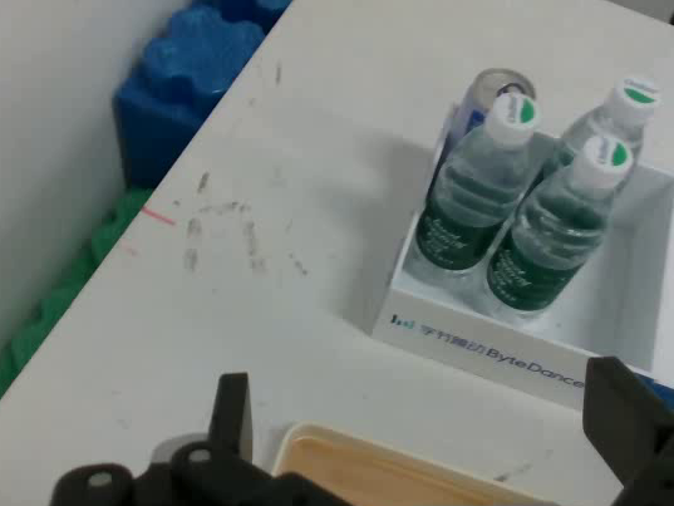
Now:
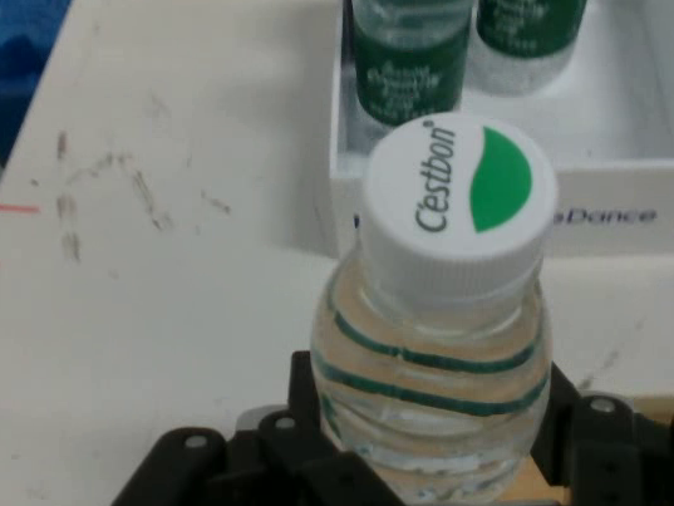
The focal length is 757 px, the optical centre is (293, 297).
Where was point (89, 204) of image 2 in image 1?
[211, 233]
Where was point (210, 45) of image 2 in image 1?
[328, 148]
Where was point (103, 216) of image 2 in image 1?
[218, 245]
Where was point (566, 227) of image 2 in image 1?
[526, 372]
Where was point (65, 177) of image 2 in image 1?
[199, 207]
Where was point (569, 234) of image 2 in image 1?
[526, 377]
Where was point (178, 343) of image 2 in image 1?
[245, 354]
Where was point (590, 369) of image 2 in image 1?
[509, 470]
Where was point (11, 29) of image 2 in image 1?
[180, 69]
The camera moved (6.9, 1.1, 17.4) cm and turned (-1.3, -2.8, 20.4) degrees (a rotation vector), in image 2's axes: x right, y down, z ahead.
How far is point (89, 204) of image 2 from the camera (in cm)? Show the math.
Match in image 1: (211, 233)
Lens distortion: small
With the camera's turn undone = (211, 233) rotated by (1.3, 2.8, -20.4) degrees = (227, 242)
Disparity in x = 227 - 89 = 138 px
Pixels from centre = 227 - 293 = -66 px
Depth = (focal length * move right - pixels from centre * move ahead) / disparity = (757 * 6.9 - (-66) * 17.4) / 138 = (5223.3 - (-1148.4)) / 138 = 6371.7 / 138 = 46.2 cm
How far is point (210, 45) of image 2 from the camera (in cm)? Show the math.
Match in image 1: (328, 148)
Lens distortion: small
With the camera's turn undone = (328, 148) rotated by (1.3, 2.8, -20.4) degrees = (307, 121)
Disparity in x = 307 - 210 = 97 px
Pixels from centre = 307 - 293 = 14 px
Depth = (focal length * move right - pixels from centre * move ahead) / disparity = (757 * 6.9 - 14 * 17.4) / 97 = (5223.3 - 243.6) / 97 = 4979.7 / 97 = 51.3 cm
